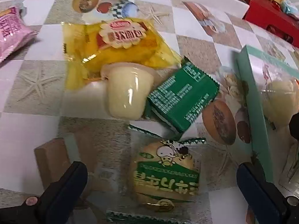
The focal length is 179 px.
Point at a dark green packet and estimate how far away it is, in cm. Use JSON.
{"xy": [183, 99], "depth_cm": 14.6}
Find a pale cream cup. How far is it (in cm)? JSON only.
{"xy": [128, 91], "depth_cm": 13.0}
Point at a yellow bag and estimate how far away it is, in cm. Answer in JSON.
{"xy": [115, 46], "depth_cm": 13.5}
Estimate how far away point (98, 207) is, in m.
0.11
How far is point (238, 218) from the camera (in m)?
0.13
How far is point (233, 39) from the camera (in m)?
0.27
